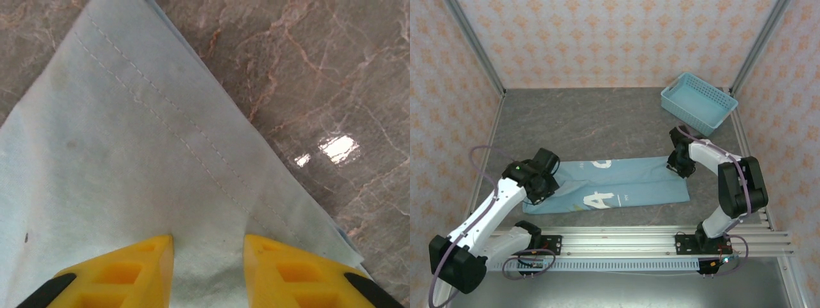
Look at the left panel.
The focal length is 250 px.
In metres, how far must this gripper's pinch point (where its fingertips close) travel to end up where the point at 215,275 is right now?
0.017

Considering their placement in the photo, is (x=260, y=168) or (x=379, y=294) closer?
(x=379, y=294)

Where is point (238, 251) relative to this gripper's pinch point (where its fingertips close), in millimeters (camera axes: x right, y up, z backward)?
(12, -3, -4)

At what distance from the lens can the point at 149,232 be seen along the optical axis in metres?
0.096

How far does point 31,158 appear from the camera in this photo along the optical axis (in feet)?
0.298

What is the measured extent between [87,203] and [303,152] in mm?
82

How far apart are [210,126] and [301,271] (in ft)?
0.169

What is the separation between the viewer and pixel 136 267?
0.070m

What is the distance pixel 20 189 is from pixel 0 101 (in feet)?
0.111

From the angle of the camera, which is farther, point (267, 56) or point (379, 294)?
point (267, 56)

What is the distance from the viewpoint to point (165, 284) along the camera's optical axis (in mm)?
78

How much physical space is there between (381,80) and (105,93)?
3.55 inches

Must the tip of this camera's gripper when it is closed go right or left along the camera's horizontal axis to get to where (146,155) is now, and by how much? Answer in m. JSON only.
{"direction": "left", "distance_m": 0.021}

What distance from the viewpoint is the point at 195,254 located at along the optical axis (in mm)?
98

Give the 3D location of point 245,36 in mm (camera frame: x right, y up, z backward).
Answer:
(12, 37, -80)

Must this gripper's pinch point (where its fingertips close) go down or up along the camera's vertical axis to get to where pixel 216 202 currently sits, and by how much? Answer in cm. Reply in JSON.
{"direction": "up", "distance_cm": 1.7}

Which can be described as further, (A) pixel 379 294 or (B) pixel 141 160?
(B) pixel 141 160

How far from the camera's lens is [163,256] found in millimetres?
76

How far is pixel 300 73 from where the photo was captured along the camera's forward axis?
8.2cm

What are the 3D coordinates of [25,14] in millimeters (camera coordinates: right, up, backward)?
(-60, 45, -82)

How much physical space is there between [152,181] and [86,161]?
24 millimetres

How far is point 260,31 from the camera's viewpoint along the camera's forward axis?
79 mm

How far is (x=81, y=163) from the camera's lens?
88 millimetres

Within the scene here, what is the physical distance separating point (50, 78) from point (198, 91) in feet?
0.158

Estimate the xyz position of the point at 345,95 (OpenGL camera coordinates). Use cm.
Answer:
(4.6, 1.9, -8.4)
